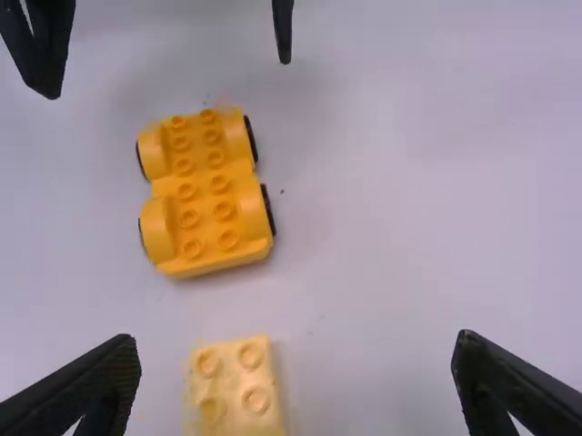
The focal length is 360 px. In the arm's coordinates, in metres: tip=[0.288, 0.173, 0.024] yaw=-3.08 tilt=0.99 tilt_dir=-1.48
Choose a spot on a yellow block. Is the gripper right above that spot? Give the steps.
Yellow block: pixel (237, 391)
Spot straight below the gripper: (301, 383)
Gap right in the image ≈ -0.024 m
Gap up in the image ≈ -0.006 m
Image right, in the arm's axes = (cos(yaw), sin(yaw)) = (cos(-3.08), sin(-3.08)) = (-0.998, -0.062)
Image up, in the arm's axes = (-sin(yaw), cos(yaw)) = (0.062, -0.998)
Move = gap right × image right + gap up × image up = -0.024 × (-0.998, -0.062) + (-0.006) × (0.062, -0.998) = (0.024, 0.007) m
Goal = tip + move = (0.288, 0.173) + (0.024, 0.007) = (0.312, 0.180) m
Distance to move = √(0.024² + 0.007²) = 0.025 m
Lined up (within 0.02 m)? 0.025 ≥ 0.02, so no
